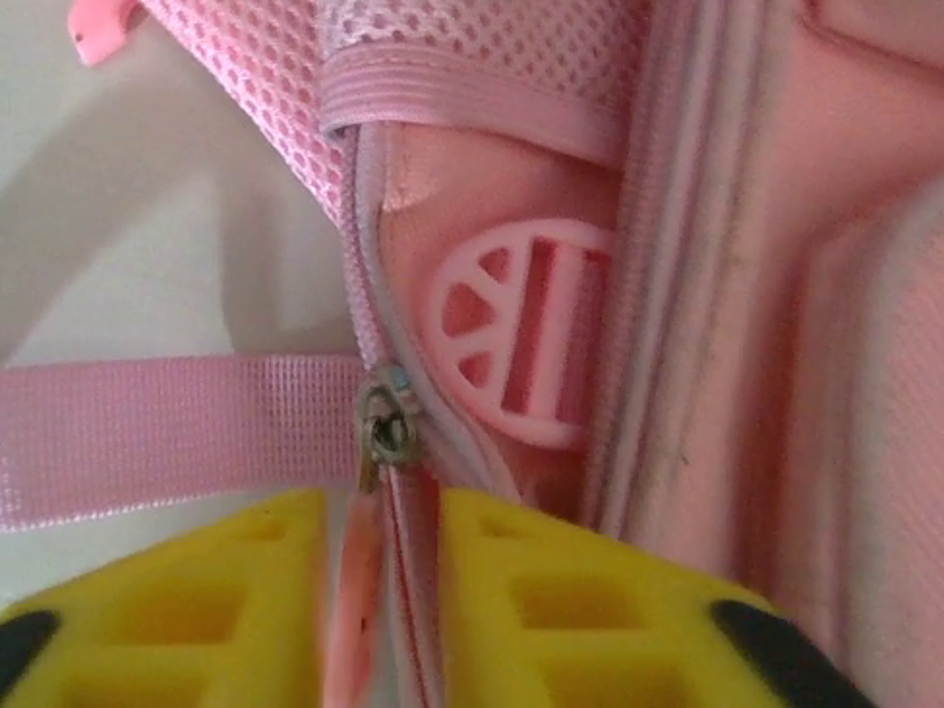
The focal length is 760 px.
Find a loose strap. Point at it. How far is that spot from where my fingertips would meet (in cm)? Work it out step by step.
Where the fingertips would meet: pixel (384, 525), depth ~ 9.3 cm
Loose strap: pixel (60, 447), depth ~ 13.1 cm
Forward = object depth - fingertip depth = 13.1 - 9.3 = 3.8 cm
Right of the fingertips ~ -5.6 cm
Down from the fingertips ~ 0.1 cm
Straight-line distance = sqrt(forward**2 + right**2 + down**2) = sqrt(3.8**2 + (-5.6)**2 + 0.1**2) = 6.8 cm
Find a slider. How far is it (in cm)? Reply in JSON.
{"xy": [385, 432], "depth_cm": 10.7}
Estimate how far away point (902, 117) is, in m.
0.134
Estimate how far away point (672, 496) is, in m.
0.104
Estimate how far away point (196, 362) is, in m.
0.138
